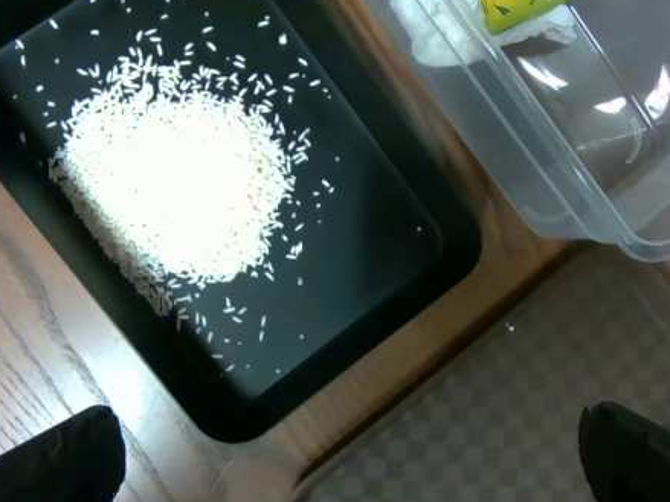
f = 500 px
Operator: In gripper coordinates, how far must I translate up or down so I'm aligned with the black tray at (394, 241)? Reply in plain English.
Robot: The TCP, moving up or down in the gripper's frame to center on the black tray at (394, 241), needs to go 5.6 cm down.
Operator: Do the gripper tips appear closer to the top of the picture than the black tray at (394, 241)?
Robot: No.
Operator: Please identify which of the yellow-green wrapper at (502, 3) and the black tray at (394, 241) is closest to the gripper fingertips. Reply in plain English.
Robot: Given the yellow-green wrapper at (502, 3) and the black tray at (394, 241), the closer one to the gripper is the black tray.
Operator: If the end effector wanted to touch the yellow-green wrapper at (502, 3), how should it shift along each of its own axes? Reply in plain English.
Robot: In the end effector's own frame, reaching the yellow-green wrapper at (502, 3) takes a move of 8.5 cm to the right, 7.8 cm up and 23.7 cm forward.
